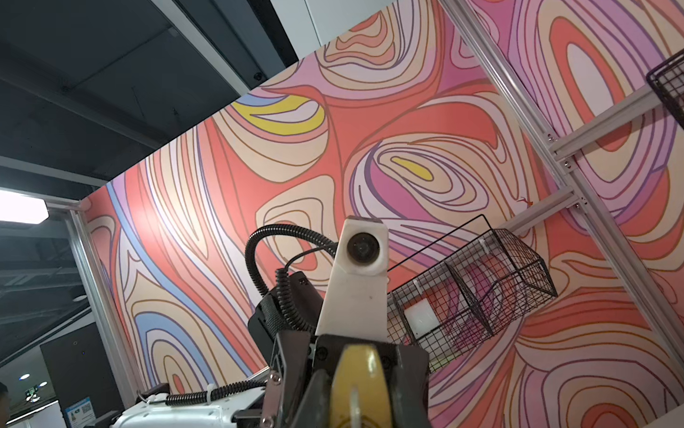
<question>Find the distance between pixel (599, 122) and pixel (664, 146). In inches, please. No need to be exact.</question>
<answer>3 inches.</answer>
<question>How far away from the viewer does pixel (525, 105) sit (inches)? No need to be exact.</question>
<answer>26 inches.</answer>
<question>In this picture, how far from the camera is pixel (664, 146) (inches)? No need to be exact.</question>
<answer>18 inches.</answer>
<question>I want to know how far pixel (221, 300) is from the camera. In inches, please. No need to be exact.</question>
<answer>29 inches.</answer>
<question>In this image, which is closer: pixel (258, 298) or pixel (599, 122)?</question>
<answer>Pixel (599, 122).</answer>
